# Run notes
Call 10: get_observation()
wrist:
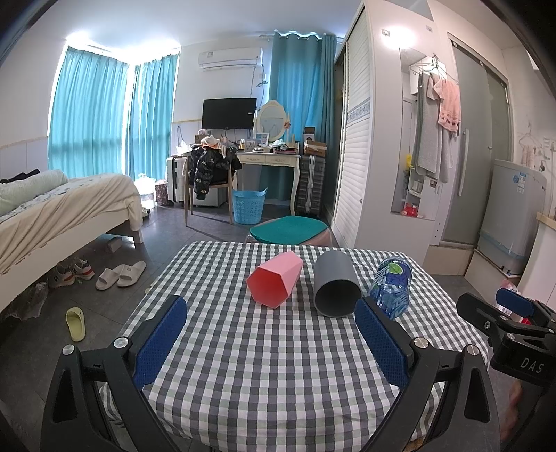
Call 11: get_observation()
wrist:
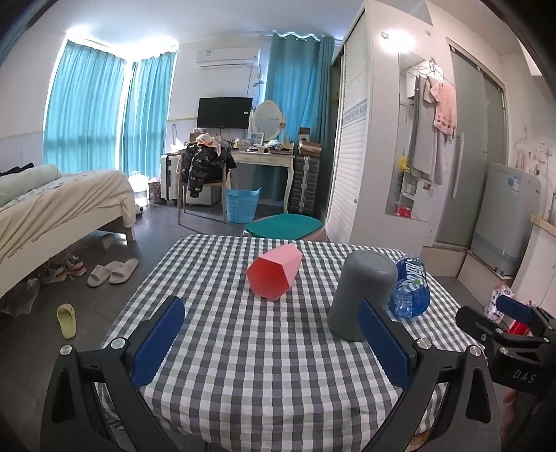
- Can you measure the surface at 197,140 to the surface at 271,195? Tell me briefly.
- Best guess: 1.339 meters.
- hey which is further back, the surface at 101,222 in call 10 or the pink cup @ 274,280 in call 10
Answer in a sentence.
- That would be the surface at 101,222 in call 10.
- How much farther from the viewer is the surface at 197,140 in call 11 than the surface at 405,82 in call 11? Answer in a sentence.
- The surface at 197,140 in call 11 is farther by 0.726 meters.
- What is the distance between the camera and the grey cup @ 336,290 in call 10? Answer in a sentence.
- It's 0.345 meters away.
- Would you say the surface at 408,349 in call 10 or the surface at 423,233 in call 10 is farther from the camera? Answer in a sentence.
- The surface at 423,233 in call 10 is more distant.
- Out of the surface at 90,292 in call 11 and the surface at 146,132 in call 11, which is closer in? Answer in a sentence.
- That's the surface at 90,292 in call 11.
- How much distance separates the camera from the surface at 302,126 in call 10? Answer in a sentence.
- It's roughly 2.489 meters from the lens.
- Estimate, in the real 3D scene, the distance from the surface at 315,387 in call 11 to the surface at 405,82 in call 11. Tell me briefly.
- About 1.645 meters.
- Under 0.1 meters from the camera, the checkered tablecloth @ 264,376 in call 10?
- No.
